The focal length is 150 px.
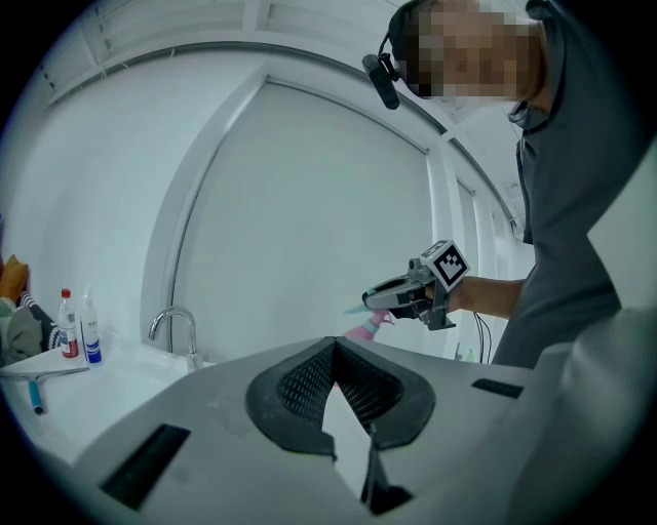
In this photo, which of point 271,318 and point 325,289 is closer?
point 271,318

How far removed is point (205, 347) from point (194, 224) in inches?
22.17

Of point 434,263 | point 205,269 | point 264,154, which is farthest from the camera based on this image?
point 264,154

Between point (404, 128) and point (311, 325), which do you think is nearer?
point (311, 325)

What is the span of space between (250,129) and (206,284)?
87.9 cm

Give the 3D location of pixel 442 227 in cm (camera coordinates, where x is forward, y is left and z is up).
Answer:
(103.7, -87.3, 27.3)

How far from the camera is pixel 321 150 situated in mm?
812

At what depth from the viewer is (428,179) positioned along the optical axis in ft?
3.85

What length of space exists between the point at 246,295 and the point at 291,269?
231 mm

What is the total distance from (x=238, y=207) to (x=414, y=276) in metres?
0.75

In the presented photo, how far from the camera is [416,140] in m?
1.15

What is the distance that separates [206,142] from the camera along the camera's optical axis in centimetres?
50.7

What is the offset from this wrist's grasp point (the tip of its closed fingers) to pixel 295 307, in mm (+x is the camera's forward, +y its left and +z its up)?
(582, 172, -155)

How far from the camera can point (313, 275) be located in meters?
0.73

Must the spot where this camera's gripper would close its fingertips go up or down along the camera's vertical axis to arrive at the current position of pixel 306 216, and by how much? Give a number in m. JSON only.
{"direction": "up", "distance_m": 0.279}

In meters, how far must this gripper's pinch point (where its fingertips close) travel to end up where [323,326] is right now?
0.68

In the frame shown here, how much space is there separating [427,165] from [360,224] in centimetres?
109.1

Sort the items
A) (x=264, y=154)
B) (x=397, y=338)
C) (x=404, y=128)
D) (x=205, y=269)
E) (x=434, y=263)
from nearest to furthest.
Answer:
1. (x=434, y=263)
2. (x=205, y=269)
3. (x=264, y=154)
4. (x=397, y=338)
5. (x=404, y=128)

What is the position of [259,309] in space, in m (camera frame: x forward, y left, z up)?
(0.638, 0.317, -0.209)

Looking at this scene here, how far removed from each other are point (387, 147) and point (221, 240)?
1310 mm

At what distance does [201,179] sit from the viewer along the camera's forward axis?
1.890 ft

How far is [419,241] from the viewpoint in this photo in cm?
102.6

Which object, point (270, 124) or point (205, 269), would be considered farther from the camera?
point (270, 124)

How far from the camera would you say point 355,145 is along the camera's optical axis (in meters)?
0.91

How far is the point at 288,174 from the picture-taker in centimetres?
73.4

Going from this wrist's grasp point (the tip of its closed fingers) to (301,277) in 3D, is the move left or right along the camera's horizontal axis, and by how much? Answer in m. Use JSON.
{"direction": "left", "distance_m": 0.145}

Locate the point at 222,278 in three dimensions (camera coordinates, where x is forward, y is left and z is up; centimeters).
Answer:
(59.5, 47.2, -7.1)
